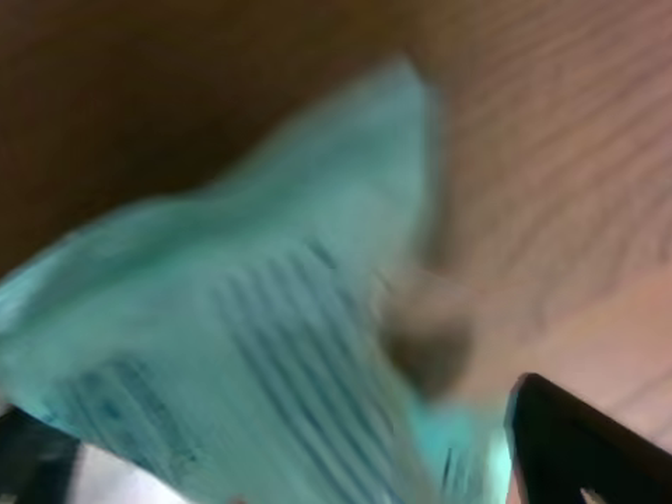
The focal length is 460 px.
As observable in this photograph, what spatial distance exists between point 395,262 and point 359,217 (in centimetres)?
1.6

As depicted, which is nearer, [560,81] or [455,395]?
[560,81]

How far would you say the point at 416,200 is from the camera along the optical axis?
114 mm

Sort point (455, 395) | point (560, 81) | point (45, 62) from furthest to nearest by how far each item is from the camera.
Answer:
point (455, 395)
point (560, 81)
point (45, 62)

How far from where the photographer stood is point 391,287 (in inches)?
4.68

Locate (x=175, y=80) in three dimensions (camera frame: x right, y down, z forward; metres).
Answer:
(-0.031, -0.033, 0.084)

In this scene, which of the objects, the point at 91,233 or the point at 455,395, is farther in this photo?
the point at 455,395

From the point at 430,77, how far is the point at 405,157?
1.9cm

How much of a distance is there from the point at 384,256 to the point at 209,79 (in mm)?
58

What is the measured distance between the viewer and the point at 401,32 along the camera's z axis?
0.10 m

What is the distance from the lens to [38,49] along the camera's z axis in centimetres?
7.4

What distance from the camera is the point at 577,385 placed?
0.531ft

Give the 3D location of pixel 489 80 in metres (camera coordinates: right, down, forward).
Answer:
(0.037, -0.041, 0.112)

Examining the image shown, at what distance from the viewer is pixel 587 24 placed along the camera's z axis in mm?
118

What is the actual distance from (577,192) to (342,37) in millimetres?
83

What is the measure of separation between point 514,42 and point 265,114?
0.209ft

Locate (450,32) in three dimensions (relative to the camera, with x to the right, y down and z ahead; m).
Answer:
(0.025, -0.049, 0.104)

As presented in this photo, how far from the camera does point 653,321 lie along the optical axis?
6.56 inches

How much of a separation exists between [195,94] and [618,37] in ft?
0.36

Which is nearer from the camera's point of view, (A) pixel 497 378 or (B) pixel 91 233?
(B) pixel 91 233

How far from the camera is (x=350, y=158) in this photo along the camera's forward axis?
0.10 meters

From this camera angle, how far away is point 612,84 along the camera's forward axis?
127 mm

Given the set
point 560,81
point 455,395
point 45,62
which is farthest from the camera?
point 455,395
